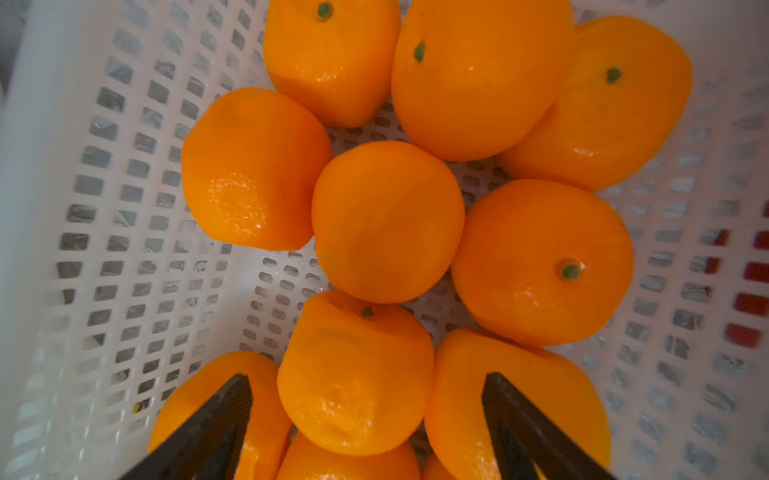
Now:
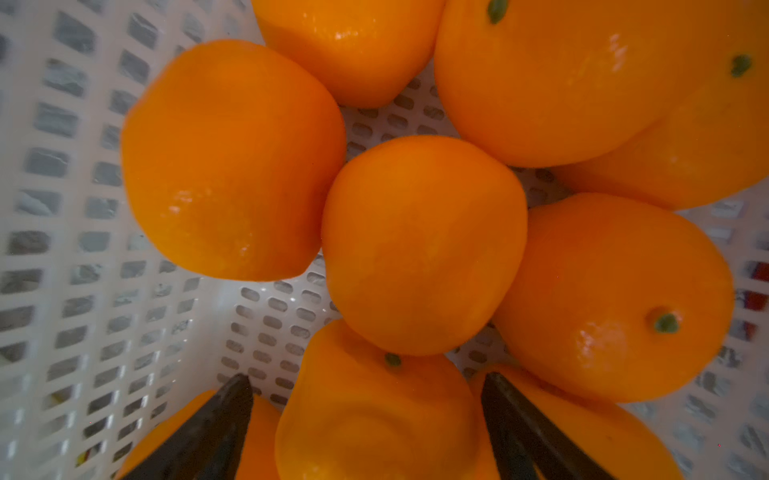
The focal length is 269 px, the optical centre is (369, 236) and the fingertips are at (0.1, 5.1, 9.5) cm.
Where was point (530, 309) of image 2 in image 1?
[470, 269]
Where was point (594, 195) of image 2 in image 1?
[524, 180]
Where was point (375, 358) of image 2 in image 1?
[353, 310]
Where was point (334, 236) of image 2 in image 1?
[317, 215]
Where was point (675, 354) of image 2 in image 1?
[582, 296]
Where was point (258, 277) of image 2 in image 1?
[266, 245]
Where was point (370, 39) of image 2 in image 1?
[340, 80]
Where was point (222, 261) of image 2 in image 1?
[240, 231]
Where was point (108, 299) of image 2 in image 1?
[164, 267]
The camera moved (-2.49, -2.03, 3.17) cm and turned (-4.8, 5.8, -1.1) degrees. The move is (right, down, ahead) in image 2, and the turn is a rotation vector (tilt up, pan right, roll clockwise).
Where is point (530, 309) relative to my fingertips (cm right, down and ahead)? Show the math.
Match in image 1: (470, 269)
Lens distortion: small
Corrected for the turn = (470, 269) rotated by (4.8, -5.8, 1.1) degrees = (439, 247)
Shift in x = 439 - 530 = -91 px
Pixels from centre = 439 - 369 = 70 px
Depth = (focal length * move right - pixels from centre * move ahead) / shift = (269 * (-2.49) - 70 * 3.17) / (-91) = (-669.81 - 221.9) / (-91) = -891.71 / (-91) = 9.8 cm
Right of the camera ~ 5.9 cm
Down from the camera ~ 2.5 cm
From the fingertips = (right, down, depth) - fingertips = (5.9, 2.5, 9.8) - (0.1, 5.1, 9.5) = (5.8, -2.6, 0.3) cm
If I closed now, would that point be between the fingertips? no
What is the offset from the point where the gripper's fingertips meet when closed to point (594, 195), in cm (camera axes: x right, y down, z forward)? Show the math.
Match in image 1: (524, 180)
Lens distortion: small
Corrected for the turn = (524, 180) rotated by (4.8, -5.8, 1.1) degrees = (493, 162)
Shift in x = 493 - 594 = -101 px
Pixels from centre = 493 - 369 = 124 px
Depth = (focal length * move right - pixels from centre * move ahead) / shift = (269 * (-2.49) - 124 * 3.17) / (-101) = (-669.81 - 393.08) / (-101) = -1062.89 / (-101) = 10.5 cm
Right of the camera ~ 8.9 cm
Down from the camera ~ -1.5 cm
From the fingertips = (right, down, depth) - fingertips = (8.9, -1.5, 10.5) - (0.1, 5.1, 9.5) = (8.8, -6.6, 1.0) cm
If I closed now, would that point be between the fingertips? no
